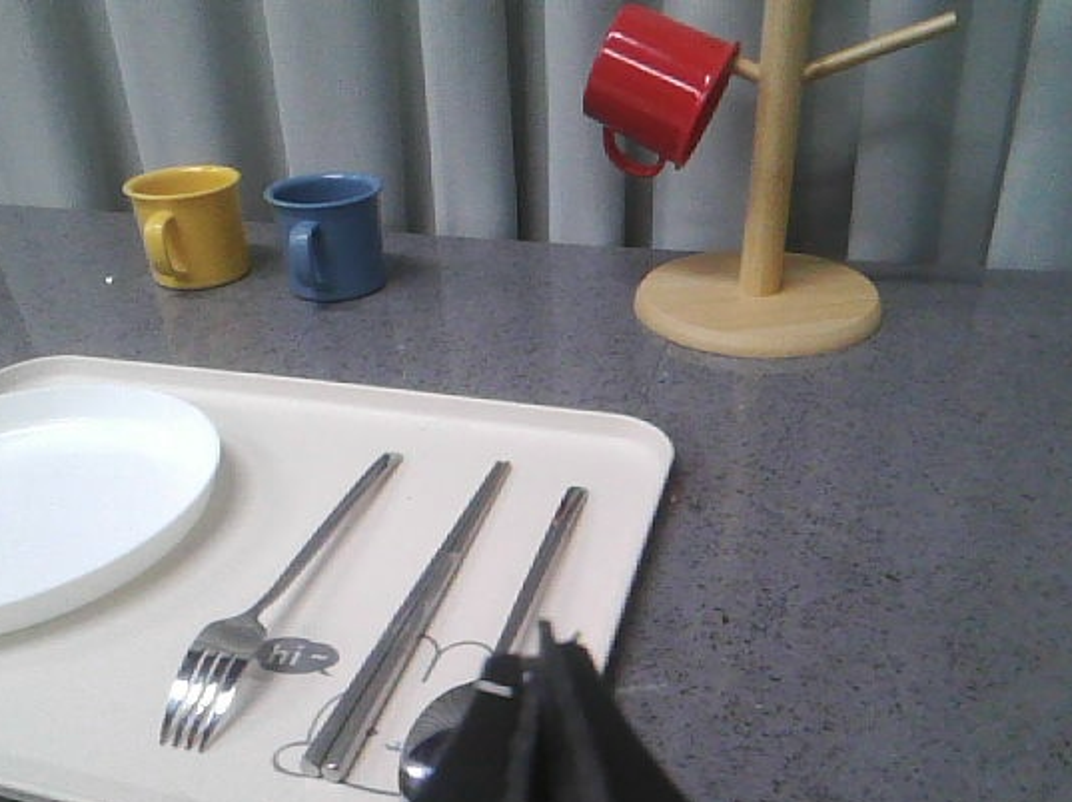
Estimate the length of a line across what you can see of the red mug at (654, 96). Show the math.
Real size ≈ 7.0 cm
Endpoints: (592, 72), (709, 118)
Apparent size = √((709 - 592)² + (118 - 72)²) = 126 px
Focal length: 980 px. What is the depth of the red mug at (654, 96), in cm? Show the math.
Depth = focal length × real size / apparent size = 980 × 7.0 / 126 = 54.4 cm
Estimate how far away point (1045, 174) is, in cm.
62.6
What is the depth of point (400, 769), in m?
0.304
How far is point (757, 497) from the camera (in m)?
0.434
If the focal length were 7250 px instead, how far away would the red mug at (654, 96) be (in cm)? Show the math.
Depth = focal length × real size / apparent size = 7250 × 7.0 / 126 = 402.8 cm
